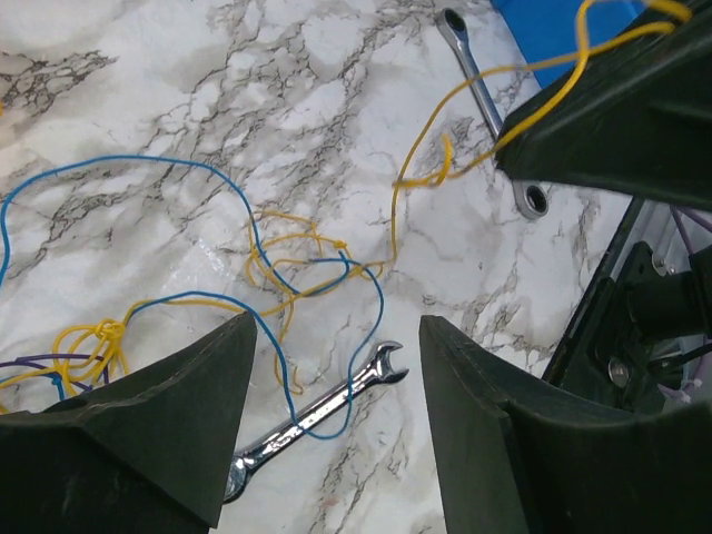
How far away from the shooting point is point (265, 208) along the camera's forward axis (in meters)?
0.285

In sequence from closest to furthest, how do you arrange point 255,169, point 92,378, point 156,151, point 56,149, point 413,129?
1. point 92,378
2. point 56,149
3. point 156,151
4. point 255,169
5. point 413,129

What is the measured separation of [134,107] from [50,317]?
0.433ft

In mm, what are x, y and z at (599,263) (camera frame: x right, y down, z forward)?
(259, -10, 467)

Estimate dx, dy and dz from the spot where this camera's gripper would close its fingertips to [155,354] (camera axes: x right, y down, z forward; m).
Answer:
(-0.102, 0.025, 0.080)

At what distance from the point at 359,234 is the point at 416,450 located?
15.4cm

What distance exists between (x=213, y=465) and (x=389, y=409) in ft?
0.645

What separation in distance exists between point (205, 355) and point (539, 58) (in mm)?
532

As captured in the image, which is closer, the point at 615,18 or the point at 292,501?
the point at 292,501

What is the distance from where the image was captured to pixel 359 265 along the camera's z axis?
0.310m

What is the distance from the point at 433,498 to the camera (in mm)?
288

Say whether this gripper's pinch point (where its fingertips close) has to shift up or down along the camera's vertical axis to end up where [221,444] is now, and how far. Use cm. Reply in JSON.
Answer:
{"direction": "down", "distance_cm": 2.6}

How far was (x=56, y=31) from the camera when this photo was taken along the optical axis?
0.817 feet

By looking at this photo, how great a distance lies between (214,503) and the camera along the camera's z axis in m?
0.109

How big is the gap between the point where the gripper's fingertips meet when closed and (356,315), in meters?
0.149

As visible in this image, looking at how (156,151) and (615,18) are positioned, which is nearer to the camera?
(156,151)

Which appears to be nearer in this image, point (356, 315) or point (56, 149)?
point (56, 149)

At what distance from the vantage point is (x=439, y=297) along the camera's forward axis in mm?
340

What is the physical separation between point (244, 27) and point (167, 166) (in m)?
0.133

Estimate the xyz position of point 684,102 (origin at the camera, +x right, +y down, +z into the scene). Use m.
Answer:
(0.085, -0.044, 0.112)

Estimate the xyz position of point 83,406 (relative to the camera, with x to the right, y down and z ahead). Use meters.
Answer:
(-0.046, 0.022, 0.072)

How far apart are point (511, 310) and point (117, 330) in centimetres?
29.9

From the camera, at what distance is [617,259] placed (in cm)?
48.7

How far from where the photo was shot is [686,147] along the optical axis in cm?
12.2

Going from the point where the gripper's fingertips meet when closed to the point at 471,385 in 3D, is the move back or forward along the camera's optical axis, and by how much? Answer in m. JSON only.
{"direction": "back", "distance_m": 0.059}

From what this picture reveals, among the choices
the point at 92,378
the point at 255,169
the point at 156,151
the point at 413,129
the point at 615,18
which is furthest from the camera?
the point at 615,18

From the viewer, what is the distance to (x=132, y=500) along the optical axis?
0.071 metres
